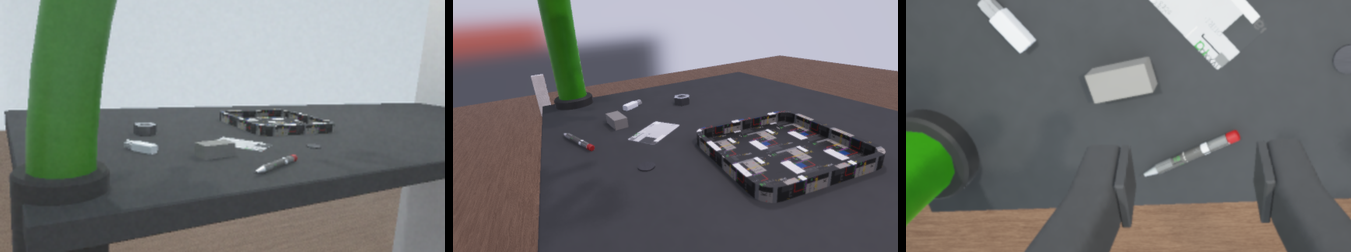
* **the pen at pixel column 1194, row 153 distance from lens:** 371 mm
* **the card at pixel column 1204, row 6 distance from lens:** 319 mm
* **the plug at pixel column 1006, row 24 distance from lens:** 357 mm
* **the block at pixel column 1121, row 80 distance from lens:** 346 mm
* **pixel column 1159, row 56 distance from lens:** 348 mm
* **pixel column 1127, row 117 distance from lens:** 382 mm
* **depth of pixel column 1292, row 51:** 317 mm
